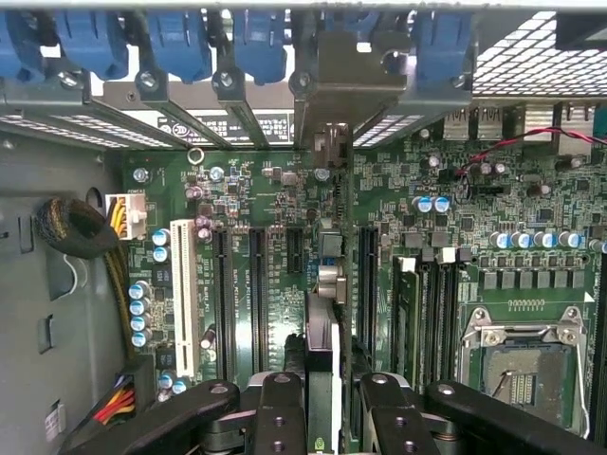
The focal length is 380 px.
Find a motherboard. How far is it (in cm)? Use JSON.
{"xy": [472, 267], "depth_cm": 21.5}
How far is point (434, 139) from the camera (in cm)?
20.2
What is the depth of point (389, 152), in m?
0.207
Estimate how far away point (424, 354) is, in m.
0.218
